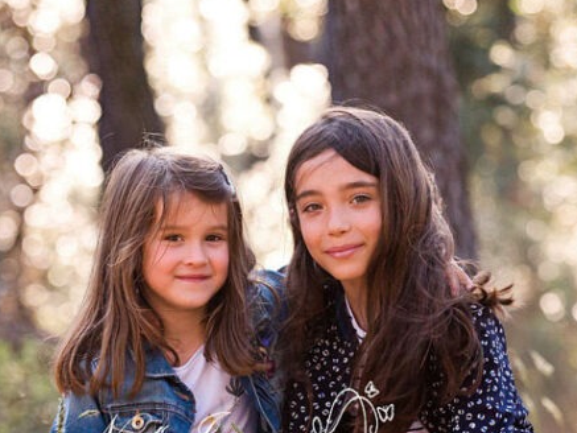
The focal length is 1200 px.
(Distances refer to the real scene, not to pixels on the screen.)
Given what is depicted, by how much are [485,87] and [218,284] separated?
30.1ft

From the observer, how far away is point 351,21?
4286mm

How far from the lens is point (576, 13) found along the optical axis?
550 inches

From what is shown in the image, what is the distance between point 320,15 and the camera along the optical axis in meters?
9.56

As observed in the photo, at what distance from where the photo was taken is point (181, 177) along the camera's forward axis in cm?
311

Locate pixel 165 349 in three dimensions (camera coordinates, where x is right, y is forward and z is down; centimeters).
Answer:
(-32, 314, 35)

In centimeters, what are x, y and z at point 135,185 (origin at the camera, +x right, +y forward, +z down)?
(-40, 313, -8)

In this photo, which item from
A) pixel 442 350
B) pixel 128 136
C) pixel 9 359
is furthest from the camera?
pixel 9 359

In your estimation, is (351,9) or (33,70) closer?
(351,9)

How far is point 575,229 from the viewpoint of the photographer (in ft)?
48.9

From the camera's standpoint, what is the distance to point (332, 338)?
3.12m

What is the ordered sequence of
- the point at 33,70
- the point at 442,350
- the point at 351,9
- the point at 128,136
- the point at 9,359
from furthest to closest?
the point at 33,70
the point at 9,359
the point at 128,136
the point at 351,9
the point at 442,350

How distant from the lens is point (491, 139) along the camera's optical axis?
1243 centimetres

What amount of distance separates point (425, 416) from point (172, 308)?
74cm

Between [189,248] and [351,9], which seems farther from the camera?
[351,9]

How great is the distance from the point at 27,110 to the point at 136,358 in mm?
9226

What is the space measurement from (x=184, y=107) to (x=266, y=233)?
13.8 feet

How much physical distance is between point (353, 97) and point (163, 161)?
4.26 feet

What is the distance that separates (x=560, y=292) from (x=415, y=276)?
1000 centimetres

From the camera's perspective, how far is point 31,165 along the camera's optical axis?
464 inches

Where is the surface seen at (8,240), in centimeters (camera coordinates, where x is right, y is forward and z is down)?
(-274, 1182, 24)

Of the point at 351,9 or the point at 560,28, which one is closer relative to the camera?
the point at 351,9

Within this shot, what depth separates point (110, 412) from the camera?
303 cm
